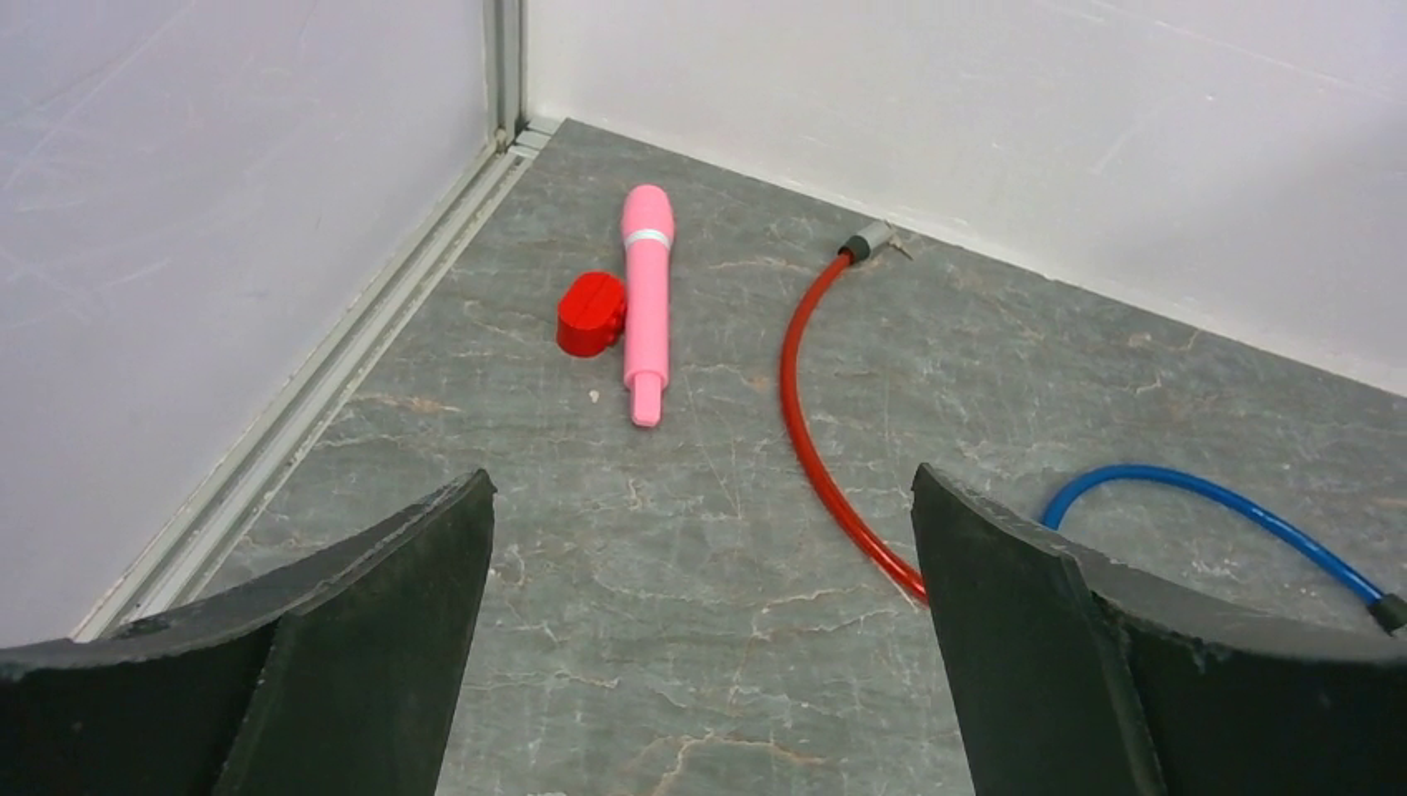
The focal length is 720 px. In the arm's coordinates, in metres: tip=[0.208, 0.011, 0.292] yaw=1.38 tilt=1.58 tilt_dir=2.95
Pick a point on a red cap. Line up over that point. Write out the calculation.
Red cap: at (589, 317)
Going straight down, the gripper lands at: (597, 788)
Error right in the picture ≈ -0.038 m
Error up in the picture ≈ 0.298 m
Picture right, in the arm's axes = (cos(yaw), sin(yaw)) = (cos(1.38), sin(1.38)) = (0.190, 0.982)
Picture up, in the arm's axes = (-sin(yaw), cos(yaw)) = (-0.982, 0.190)
Move = error right * picture right + error up * picture up = -0.038 * (0.190, 0.982) + 0.298 * (-0.982, 0.190) = (-0.300, 0.019) m
Goal = tip + move = (0.208, 0.011) + (-0.300, 0.019) = (-0.092, 0.030) m
Distance to move = sqrt((-0.300)^2 + 0.019^2) = 0.301 m
Lined up before moving (within 0.02 m)? 0.301 >= 0.02, so no
